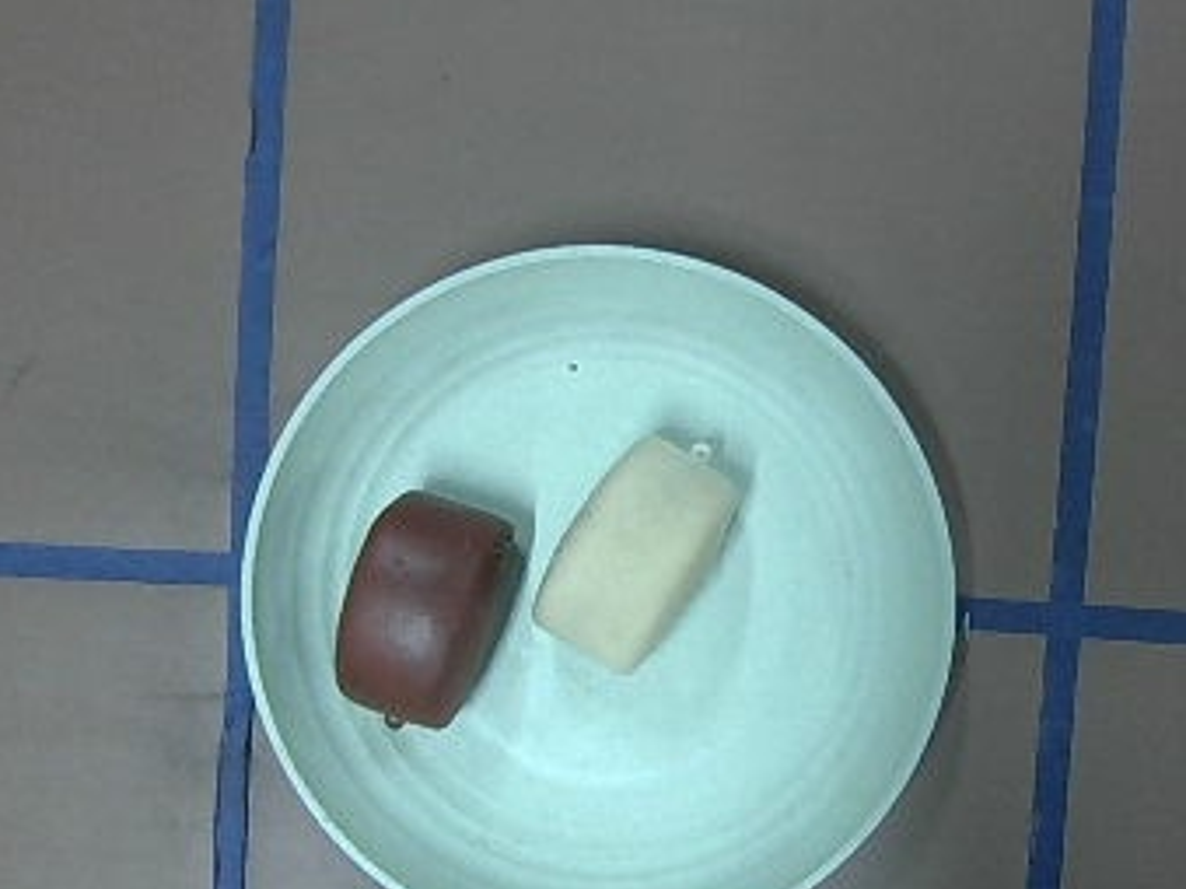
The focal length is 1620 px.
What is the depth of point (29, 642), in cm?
48.2
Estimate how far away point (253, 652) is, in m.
0.456
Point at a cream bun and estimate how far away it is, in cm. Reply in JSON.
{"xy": [638, 551], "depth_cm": 44.7}
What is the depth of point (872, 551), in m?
0.472
